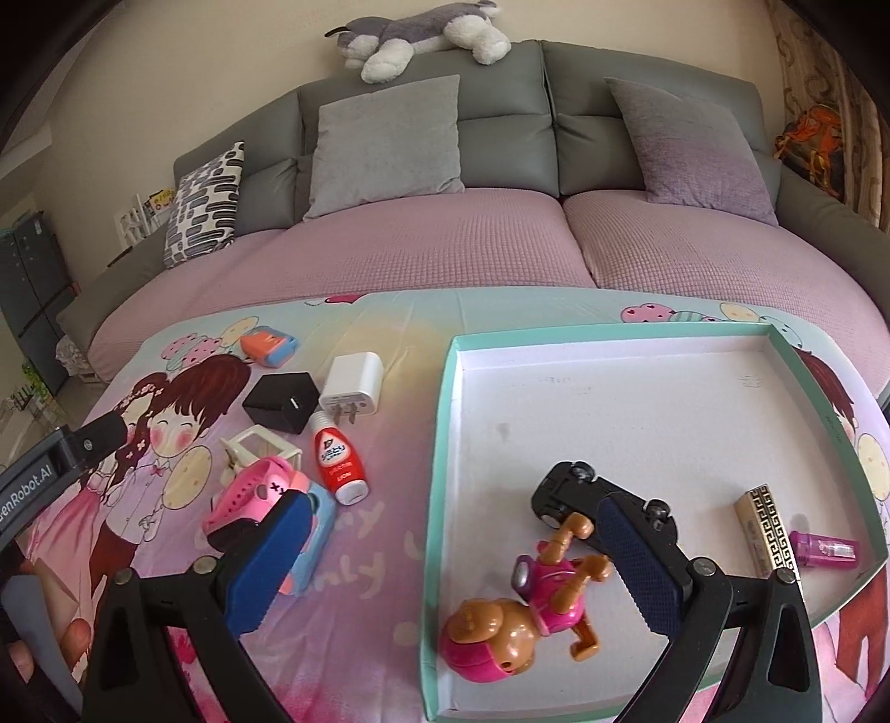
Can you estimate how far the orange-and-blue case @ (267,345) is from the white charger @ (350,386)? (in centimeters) 13.7 cm
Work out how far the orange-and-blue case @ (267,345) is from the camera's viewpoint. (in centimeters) 30.4 cm
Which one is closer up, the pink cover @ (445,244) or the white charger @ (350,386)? the white charger
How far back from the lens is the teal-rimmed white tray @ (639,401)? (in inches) 8.3 in
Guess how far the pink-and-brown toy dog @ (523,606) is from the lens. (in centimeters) 11.4 cm
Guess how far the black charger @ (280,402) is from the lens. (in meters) 0.227 m
